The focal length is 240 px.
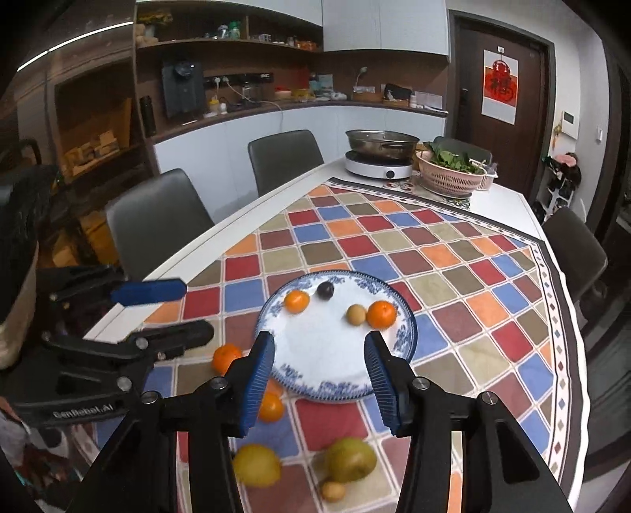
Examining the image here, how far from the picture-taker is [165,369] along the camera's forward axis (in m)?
0.272

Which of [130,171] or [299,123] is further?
[299,123]

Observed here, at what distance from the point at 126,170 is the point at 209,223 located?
713 mm

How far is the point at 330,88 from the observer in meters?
1.818

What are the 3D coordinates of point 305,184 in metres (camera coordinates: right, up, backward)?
(-0.043, 0.279, -0.743)

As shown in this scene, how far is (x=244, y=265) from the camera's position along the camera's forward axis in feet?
1.448

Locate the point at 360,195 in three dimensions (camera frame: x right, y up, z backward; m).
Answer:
(0.116, 0.215, -0.661)

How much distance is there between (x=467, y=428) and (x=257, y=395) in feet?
0.271

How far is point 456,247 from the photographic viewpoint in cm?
46.4

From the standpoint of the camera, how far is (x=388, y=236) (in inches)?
19.63

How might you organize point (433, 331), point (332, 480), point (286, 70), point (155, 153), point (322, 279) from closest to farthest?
point (332, 480) < point (433, 331) < point (322, 279) < point (155, 153) < point (286, 70)

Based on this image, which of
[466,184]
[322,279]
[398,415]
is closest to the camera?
[398,415]

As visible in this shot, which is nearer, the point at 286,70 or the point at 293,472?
the point at 293,472

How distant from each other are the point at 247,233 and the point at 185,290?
387mm

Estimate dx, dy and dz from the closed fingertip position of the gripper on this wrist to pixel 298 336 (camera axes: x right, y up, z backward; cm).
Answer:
(-2.9, -4.9, -18.8)

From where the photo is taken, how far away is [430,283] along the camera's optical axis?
0.386 meters

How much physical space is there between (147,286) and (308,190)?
2.061ft

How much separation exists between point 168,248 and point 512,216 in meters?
1.185

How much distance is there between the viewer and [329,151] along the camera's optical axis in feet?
5.894

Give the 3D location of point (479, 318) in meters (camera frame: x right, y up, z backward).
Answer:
(0.255, -0.074, -0.322)

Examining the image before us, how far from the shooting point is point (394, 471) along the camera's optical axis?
179mm

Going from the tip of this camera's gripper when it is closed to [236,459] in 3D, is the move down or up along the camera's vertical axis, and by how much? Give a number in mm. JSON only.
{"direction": "down", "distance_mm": 136}

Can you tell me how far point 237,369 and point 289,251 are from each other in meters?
0.389

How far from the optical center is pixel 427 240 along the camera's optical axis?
48.4cm

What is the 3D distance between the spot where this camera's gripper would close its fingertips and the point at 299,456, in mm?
172

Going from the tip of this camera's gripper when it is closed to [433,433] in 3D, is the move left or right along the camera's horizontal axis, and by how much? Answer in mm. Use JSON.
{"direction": "right", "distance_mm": 32}

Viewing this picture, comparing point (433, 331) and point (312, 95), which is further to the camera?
point (312, 95)
